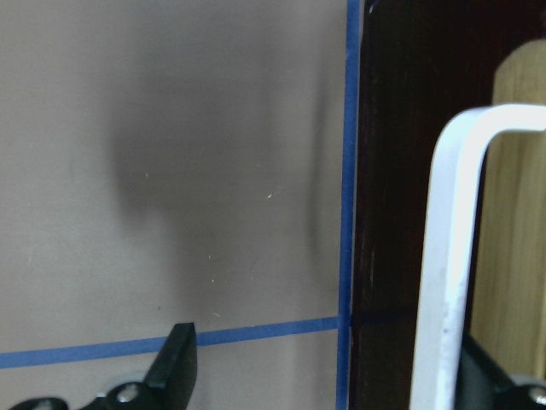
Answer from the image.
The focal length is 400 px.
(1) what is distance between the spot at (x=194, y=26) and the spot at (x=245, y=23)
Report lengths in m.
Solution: It's about 0.032 m.
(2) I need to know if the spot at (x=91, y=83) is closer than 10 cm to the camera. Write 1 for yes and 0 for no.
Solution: 0
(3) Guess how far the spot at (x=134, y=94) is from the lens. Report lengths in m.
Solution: About 0.243 m from the camera.
